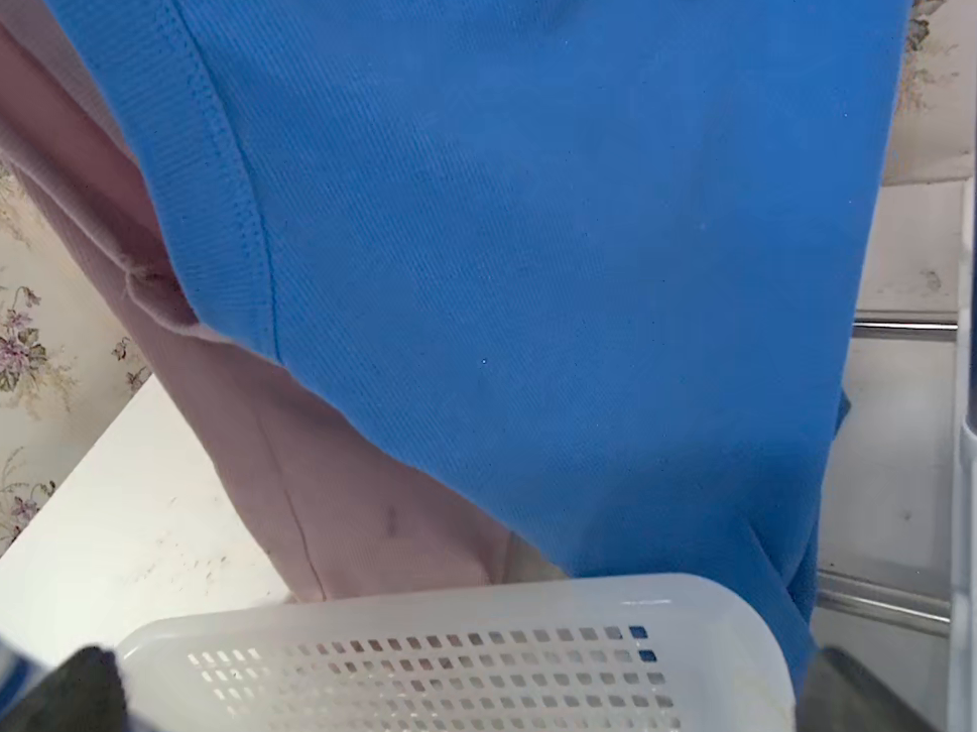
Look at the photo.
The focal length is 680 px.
TCP centering move for the white perforated basket at pixel (451, 695) ... left by 2 mm, down by 219 mm
the white perforated basket at pixel (451, 695) ahead of fingertips along the approach axis ... 152 mm
